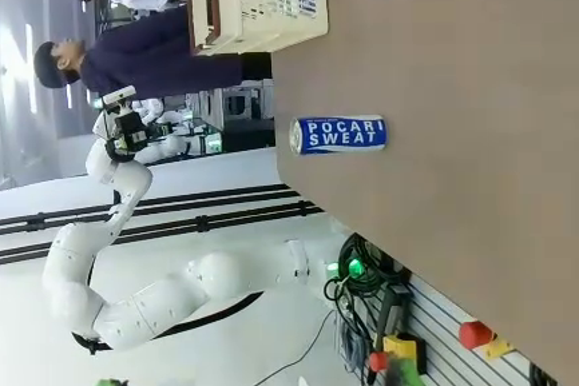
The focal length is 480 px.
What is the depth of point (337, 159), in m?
0.854
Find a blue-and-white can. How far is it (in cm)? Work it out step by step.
Pixel: (321, 135)
Edges: (290, 136), (386, 132)
Span in the image = sqrt((386 - 290)^2 + (136 - 132)^2) = 96 px
Actual span ≈ 13.8 cm
Depth = focal length * actual span / span in the image = 480 * 13.8 / 96 = 69.0 cm
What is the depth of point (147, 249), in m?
1.986
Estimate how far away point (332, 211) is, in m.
0.914
